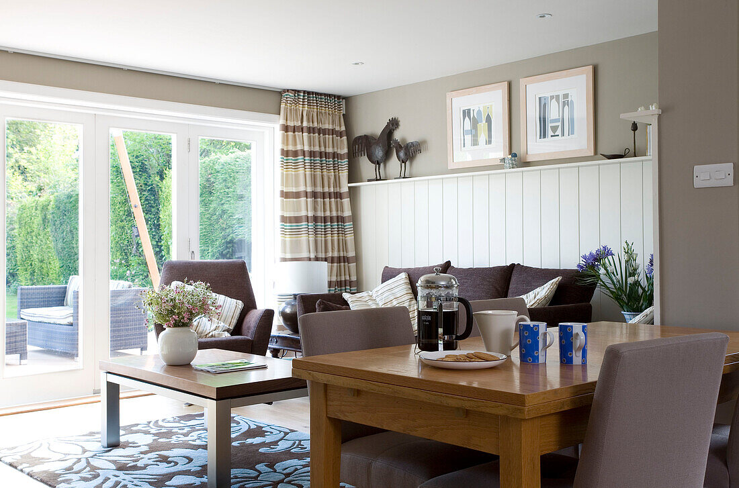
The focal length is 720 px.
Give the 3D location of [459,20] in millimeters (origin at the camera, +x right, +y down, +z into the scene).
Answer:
(553, -1380, 4434)

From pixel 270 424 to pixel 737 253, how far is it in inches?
113

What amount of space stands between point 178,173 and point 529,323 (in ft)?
15.4

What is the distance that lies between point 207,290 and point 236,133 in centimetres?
267

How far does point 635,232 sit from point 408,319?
9.15 ft

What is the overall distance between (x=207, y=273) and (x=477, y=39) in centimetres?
260

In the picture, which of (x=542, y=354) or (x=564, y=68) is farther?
(x=564, y=68)

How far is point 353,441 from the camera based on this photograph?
87.5 inches

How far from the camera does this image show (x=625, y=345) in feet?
4.66

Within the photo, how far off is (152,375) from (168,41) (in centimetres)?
237

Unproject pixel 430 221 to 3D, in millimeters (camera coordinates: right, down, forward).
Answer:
(516, -192, 6035)

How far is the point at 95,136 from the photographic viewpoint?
18.2ft

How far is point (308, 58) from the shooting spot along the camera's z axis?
532 cm

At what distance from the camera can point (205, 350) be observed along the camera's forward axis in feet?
15.0

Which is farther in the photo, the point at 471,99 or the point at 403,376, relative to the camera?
the point at 471,99

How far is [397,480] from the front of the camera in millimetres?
1970

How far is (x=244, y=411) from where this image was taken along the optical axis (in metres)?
4.89

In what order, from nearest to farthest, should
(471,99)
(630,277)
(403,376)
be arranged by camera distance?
(403,376) < (630,277) < (471,99)

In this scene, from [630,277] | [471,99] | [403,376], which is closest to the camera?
[403,376]

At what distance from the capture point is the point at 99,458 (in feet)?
12.4

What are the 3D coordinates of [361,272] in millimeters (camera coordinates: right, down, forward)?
(-79, 272, 6754)

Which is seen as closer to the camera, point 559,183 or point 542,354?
point 542,354

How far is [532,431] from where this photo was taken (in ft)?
4.83
